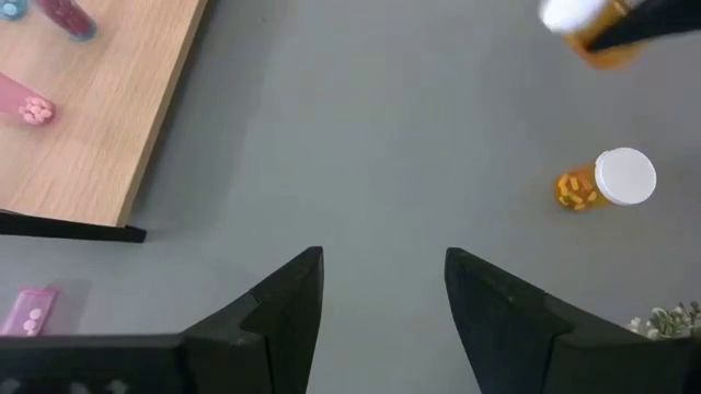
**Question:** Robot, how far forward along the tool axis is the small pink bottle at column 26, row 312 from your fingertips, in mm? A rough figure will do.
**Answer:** ~130 millimetres

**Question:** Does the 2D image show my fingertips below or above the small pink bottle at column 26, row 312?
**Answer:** Above

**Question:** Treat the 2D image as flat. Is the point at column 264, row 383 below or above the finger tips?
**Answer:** Below

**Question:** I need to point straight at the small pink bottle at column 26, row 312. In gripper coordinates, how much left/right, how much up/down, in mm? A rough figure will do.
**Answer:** Left by 264 millimetres and down by 119 millimetres

